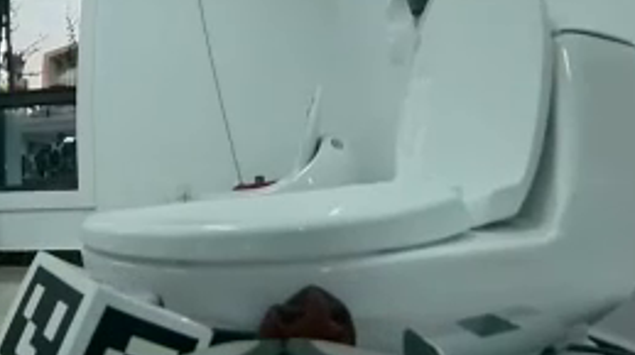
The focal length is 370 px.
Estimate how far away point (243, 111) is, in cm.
219.1
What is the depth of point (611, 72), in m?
0.340
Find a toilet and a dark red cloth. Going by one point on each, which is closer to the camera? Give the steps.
Toilet: pixel (523, 199), depth ≈ 36.6 cm
Dark red cloth: pixel (315, 317), depth ≈ 26.0 cm
Compare the depths: 26.0 < 36.6
Closer: dark red cloth
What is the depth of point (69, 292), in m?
0.147
